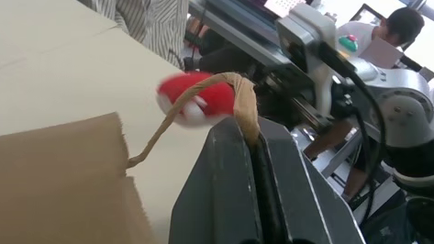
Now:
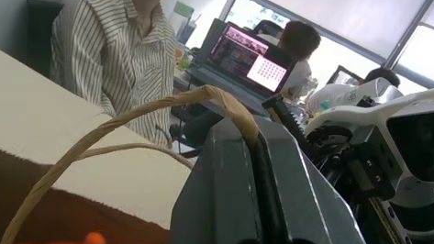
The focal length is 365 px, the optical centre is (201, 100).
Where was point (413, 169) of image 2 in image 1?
moved
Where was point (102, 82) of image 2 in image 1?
[116, 0]
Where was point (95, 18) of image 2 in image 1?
out of view
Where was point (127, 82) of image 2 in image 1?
[142, 2]
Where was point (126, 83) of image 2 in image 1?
[140, 2]
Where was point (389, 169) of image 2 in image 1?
moved
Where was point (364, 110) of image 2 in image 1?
moved
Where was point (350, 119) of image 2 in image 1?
moved
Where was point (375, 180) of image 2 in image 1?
moved
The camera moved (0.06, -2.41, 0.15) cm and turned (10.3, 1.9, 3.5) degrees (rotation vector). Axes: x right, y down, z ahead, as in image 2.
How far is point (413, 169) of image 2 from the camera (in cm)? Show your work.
Match in image 1: it moved, so can't triangulate
Estimated depth: about 19.9 cm
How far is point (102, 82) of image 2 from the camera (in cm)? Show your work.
Match in image 1: (116, 0)
Lens distortion: small
Without the rotation = (116, 0) rotated by (-10.3, -1.9, -3.5) degrees = (102, 73)
Disparity in y = 73 - 82 = -9 px, too small to triangulate
Estimated depth: about 96.6 cm
